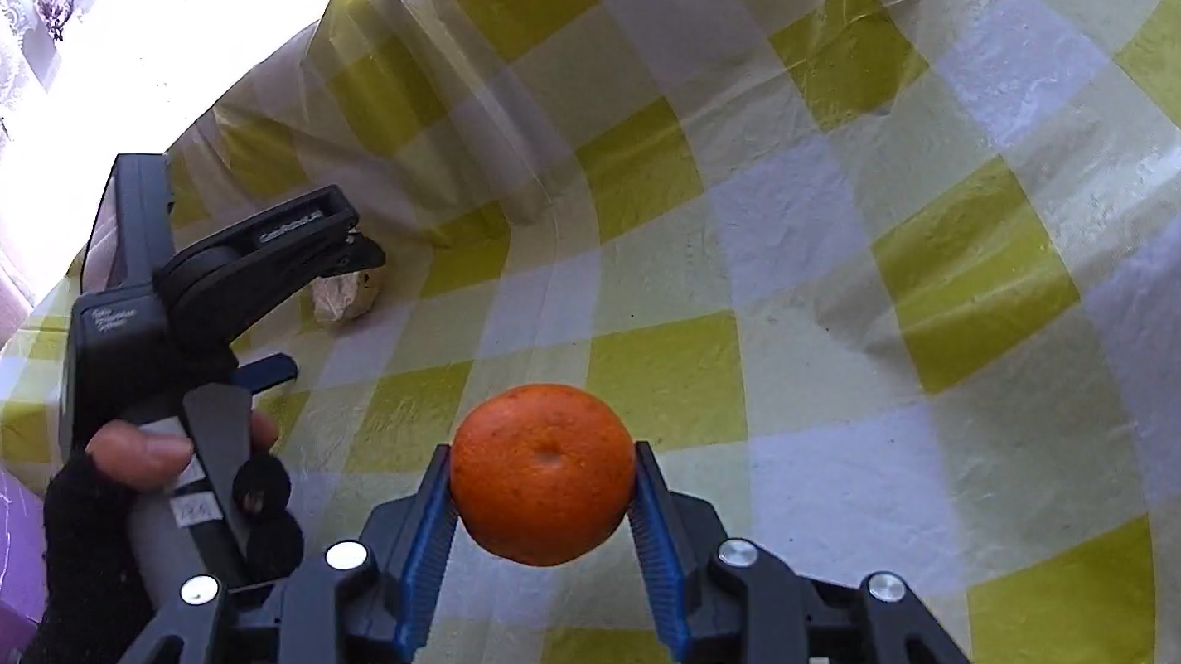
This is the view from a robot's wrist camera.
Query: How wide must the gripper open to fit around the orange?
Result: 3.9 cm
